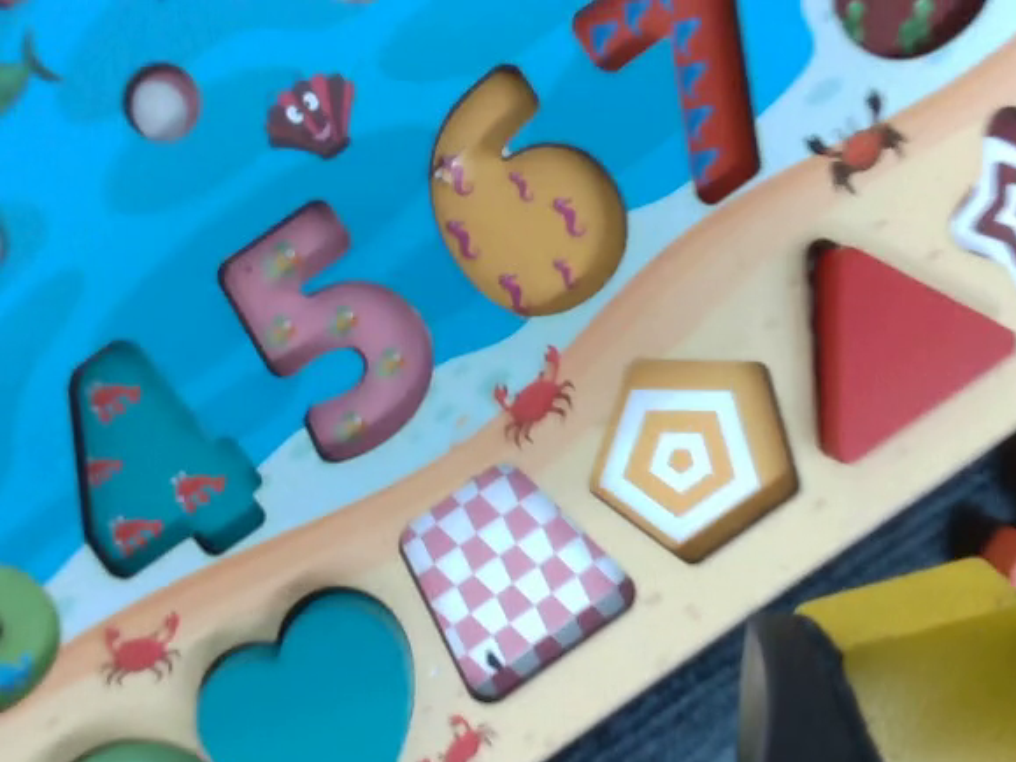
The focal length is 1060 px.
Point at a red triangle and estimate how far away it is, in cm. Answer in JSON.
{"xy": [899, 346], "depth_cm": 17.9}
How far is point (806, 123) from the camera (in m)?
0.180
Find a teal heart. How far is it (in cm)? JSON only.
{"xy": [302, 711], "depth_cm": 17.8}
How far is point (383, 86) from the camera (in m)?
0.176
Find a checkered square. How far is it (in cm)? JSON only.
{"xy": [516, 585], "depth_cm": 18.9}
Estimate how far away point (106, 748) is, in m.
0.183
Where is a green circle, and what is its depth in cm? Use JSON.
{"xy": [28, 618], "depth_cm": 18.1}
